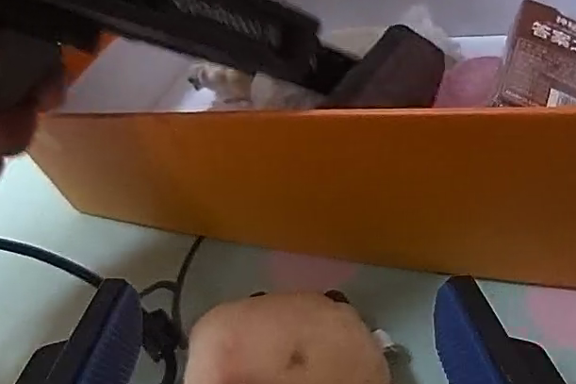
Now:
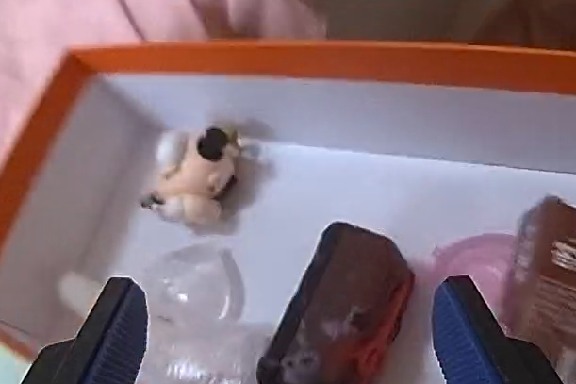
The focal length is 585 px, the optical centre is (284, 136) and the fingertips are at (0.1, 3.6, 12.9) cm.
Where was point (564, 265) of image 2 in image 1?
[543, 37]
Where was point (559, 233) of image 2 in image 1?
[537, 18]
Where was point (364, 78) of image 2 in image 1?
out of view
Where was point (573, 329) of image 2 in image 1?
[555, 76]
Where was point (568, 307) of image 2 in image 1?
[550, 61]
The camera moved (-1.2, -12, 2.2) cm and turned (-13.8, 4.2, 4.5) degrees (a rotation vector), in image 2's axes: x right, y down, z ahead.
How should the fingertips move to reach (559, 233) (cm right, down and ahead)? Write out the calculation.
In image 1: (537, 18)
Lens distortion: noticeable, but triangulation still works here
Without the rotation = (537, 18) rotated by (13.8, -4.2, -4.5) degrees = (490, -153)
Disparity in y = -153 − 233 = -386 px
Pixels from centre = -153 − 136 = -289 px
Depth = (focal length × move down − pixels from centre × move ahead) / disparity = (585 × (-12) − (-289) × 2.2) / (-386) = (-7020 − (-635.8)) / (-386) = -6384.2 / (-386) = 16.5 cm
Right of the camera ≈ 8.5 cm
Down from the camera ≈ 3.0 cm
From the fingertips = (right, down, depth) − fingertips = (8.5, 3.0, 16.5) − (0.1, 3.6, 12.9) = (8.4, -0.6, 3.6) cm
Is that point where the fingertips would close? no
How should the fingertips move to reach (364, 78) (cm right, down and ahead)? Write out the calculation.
In image 1: out of view, so can't triangulate
Depth by eye ≈ 19.2 cm
Right of the camera = (x − centre x) × depth / focal length = (364 − 284) × 19.2 / 585 = 2.6 cm
Down from the camera = (y − centre y) × depth / focal length = (78 − 136) × 19.2 / 585 = -1.9 cm
From the fingertips = (right, down, depth) − fingertips = (2.6, -1.9, 19.2) − (0.1, 3.6, 12.9) = (2.5, -5.5, 6.3) cm
Is that point where the fingertips would close? no
